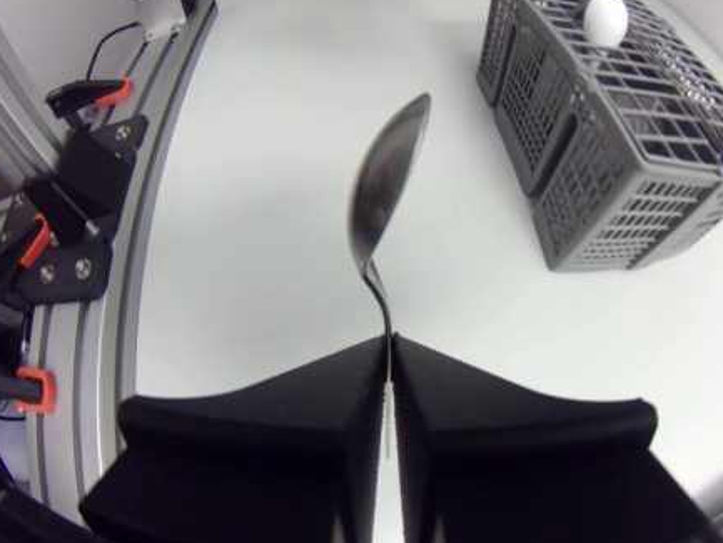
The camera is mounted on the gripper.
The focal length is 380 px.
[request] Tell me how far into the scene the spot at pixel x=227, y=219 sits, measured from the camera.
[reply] The depth is 26.2 cm.
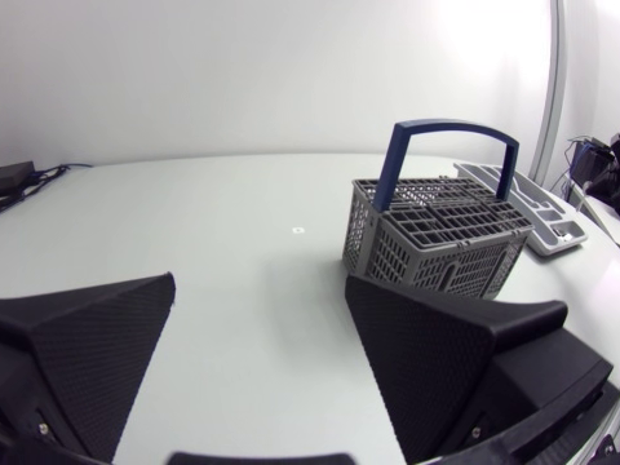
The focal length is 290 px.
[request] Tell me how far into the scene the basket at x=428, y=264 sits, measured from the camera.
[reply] The depth is 25.3 cm.
